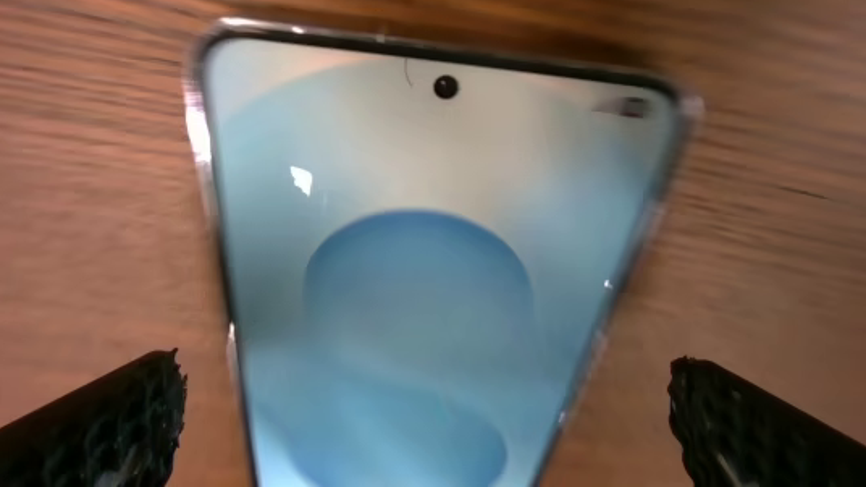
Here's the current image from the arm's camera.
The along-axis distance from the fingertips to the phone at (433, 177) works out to 0.7 centimeters.
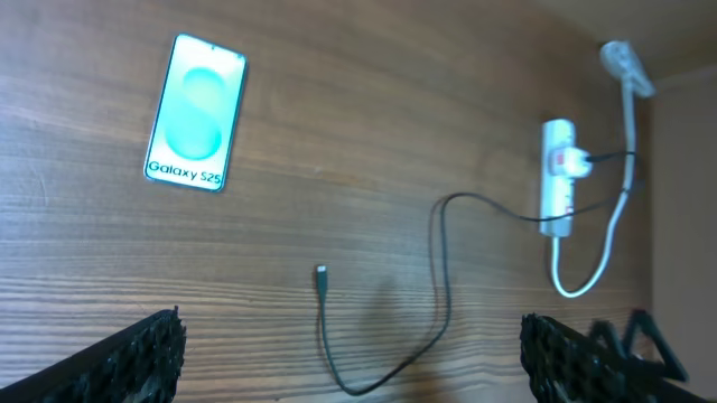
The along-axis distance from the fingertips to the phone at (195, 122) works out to 28.2 centimeters.
